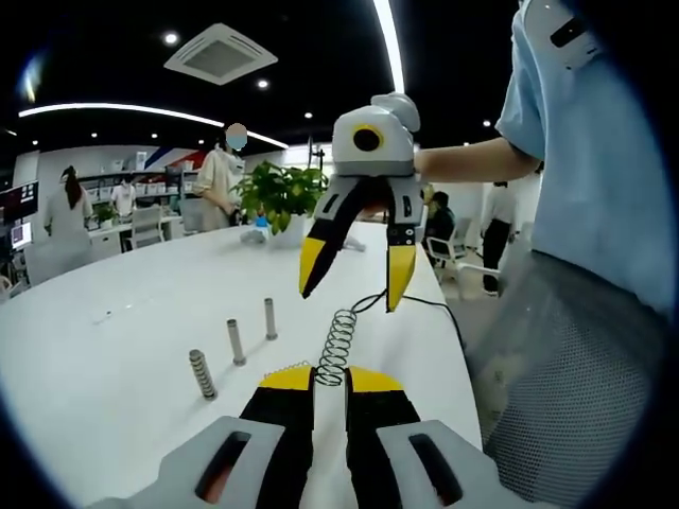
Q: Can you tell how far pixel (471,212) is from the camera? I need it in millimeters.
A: About 4254 millimeters.
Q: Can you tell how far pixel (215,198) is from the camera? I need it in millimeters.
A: About 1334 millimeters.
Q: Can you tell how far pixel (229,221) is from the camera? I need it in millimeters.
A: About 1462 millimeters.
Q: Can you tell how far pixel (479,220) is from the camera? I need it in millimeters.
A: About 4184 millimeters.
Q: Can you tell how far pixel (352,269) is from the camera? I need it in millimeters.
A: About 605 millimeters.
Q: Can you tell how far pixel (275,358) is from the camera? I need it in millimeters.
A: About 247 millimeters.
